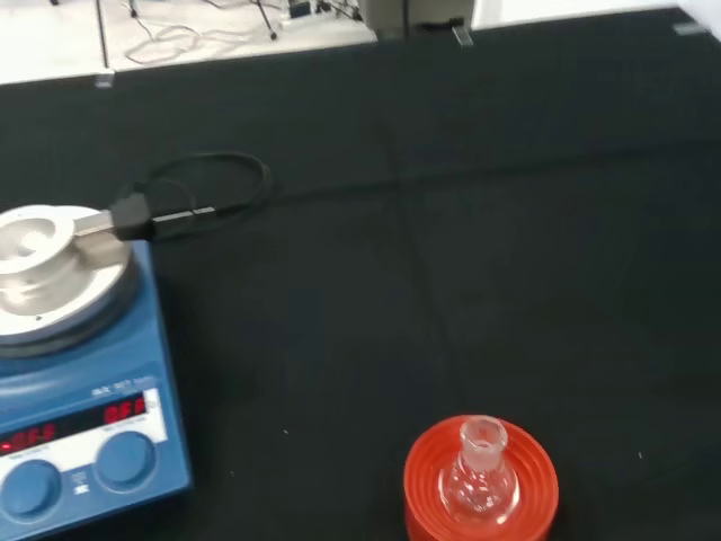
Along the camera's viewing axis, the surface at (x=236, y=116) is 0.853 m out.
Of the surface at (x=637, y=272) and the flask at (x=481, y=479), the one sitting further away is the surface at (x=637, y=272).
Along the camera's viewing axis, the surface at (x=64, y=29) is 2.669 m out.
The camera is separated from the hotplate at (x=73, y=407) by 0.489 m.
Along the camera's viewing axis, the surface at (x=489, y=516) is 0.427 m out.
The distance from the camera to the surface at (x=478, y=467) is 0.409 m.
The surface at (x=347, y=213) lies at roughly 0.708 m from the camera.
Seen from the camera, the surface at (x=6, y=298) lies at a depth of 0.504 m.
